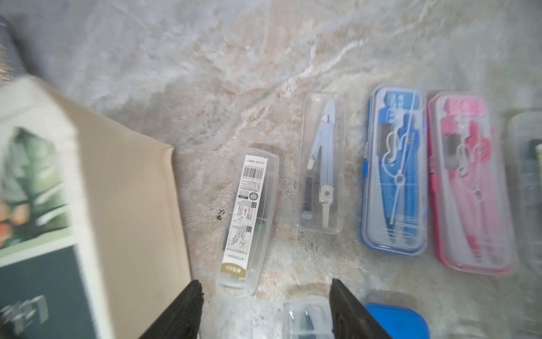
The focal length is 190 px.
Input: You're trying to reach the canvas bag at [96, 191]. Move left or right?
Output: Left.
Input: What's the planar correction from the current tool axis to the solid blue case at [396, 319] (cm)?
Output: Right: 11.1 cm / down: 8.3 cm.
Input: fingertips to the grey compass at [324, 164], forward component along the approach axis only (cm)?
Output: About 12.7 cm.
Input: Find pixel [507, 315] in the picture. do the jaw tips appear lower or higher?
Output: Higher.
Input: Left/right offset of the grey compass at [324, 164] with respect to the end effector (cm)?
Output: Right: 6.4 cm.
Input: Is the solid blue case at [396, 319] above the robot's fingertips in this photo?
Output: Nope.
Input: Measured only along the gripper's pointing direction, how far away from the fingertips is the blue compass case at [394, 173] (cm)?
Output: About 10.0 cm.
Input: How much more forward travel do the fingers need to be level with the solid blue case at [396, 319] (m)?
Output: About 0.031 m.
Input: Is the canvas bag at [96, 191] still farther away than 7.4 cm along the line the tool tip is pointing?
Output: Nope.
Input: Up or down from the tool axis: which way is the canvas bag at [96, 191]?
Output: Up.
